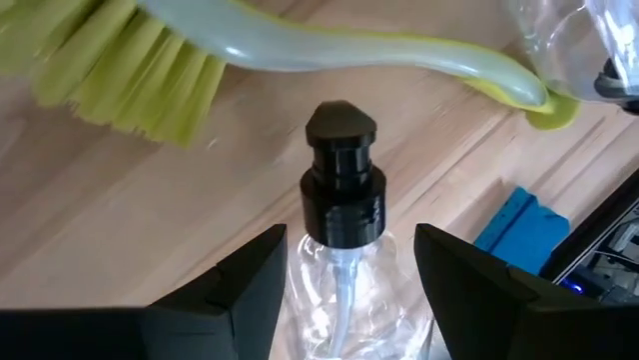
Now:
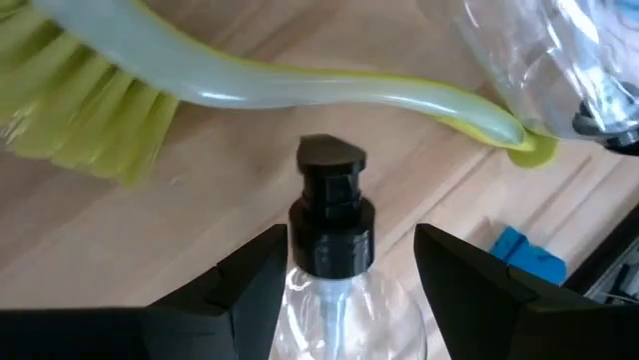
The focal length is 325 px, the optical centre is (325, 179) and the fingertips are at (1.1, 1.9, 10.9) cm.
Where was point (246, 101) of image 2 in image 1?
[281, 64]
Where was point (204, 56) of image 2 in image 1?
[243, 16]
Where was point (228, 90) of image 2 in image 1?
[266, 52]
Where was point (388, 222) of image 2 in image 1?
[406, 184]
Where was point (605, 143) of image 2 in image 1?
[624, 105]
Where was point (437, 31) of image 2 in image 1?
out of view
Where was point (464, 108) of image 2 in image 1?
[488, 69]
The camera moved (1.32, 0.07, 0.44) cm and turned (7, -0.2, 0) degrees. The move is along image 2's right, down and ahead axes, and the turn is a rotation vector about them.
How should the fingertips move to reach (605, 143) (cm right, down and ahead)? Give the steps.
Match in image 1: (624, 105)
Lens distortion: small
Corrected for the turn = (624, 105) rotated by (-7, 0.2, 0) degrees = (620, 146)
Parallax in x = 620 − 605 = 15 px
Pixels from centre = 620 − 325 = 295 px
Depth = (focal length × move right − pixels from centre × move ahead) / parallax = (325 × 1.32 − 295 × 0.44) / 15 = (429 − 129.8) / 15 = 299.2 / 15 = 19.9 cm
Right of the camera ≈ 17.4 cm
Down from the camera ≈ -2.2 cm
Offset = (right, down, depth) − fingertips = (17.4, -2.2, 19.9) − (1.1, 1.9, 10.9) = (16.3, -4.1, 9.0) cm
Between the fingers? no
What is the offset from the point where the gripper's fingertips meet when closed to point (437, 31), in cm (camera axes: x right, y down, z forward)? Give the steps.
Match in image 1: out of view, so can't triangulate
Depth ≈ 15.2 cm
Right of the camera = (x − centre x) × depth / focal length = (437 − 325) × 15.2 / 325 = 5.2 cm
Down from the camera = (y − centre y) × depth / focal length = (31 − 179) × 15.2 / 325 = -6.9 cm
Offset = (right, down, depth) − fingertips = (5.2, -6.9, 15.2) − (1.1, 1.9, 10.9) = (4.1, -8.8, 4.3) cm
Between the fingers? no
